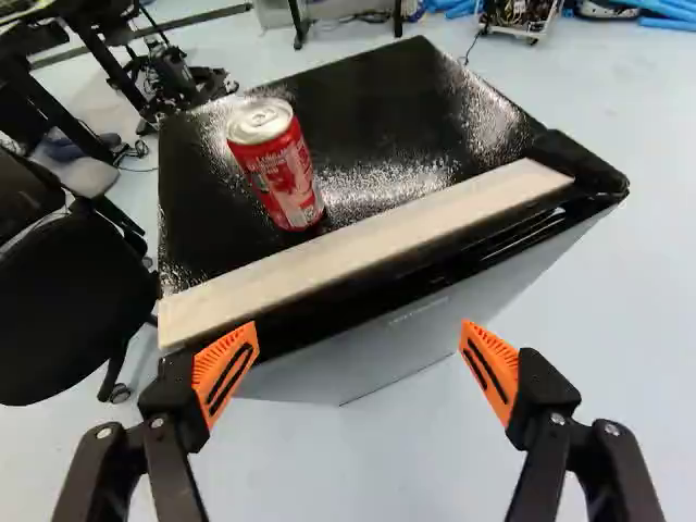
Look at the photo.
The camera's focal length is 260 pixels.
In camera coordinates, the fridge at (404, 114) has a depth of 351 millimeters.
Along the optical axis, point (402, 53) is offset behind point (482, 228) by 175 millimeters.
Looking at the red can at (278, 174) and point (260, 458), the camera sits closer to the red can at (278, 174).
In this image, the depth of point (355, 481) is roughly 800 millimeters.
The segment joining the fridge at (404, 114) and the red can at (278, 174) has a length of 233 millimeters.
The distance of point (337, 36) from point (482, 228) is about 3062 millimeters.
